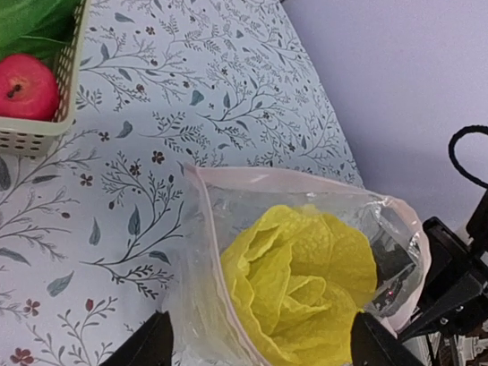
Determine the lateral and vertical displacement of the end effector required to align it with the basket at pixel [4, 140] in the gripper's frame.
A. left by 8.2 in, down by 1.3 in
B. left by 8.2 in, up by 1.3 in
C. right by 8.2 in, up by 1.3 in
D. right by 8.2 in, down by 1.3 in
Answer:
B.
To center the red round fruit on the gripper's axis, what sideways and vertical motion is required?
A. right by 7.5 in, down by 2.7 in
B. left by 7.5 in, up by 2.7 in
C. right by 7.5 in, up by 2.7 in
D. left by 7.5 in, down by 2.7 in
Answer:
B.
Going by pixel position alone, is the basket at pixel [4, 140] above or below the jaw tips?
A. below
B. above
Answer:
B.
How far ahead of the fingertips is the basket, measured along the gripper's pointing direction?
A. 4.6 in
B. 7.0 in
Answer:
A.
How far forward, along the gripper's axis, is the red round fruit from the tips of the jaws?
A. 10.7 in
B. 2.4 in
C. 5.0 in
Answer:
C.
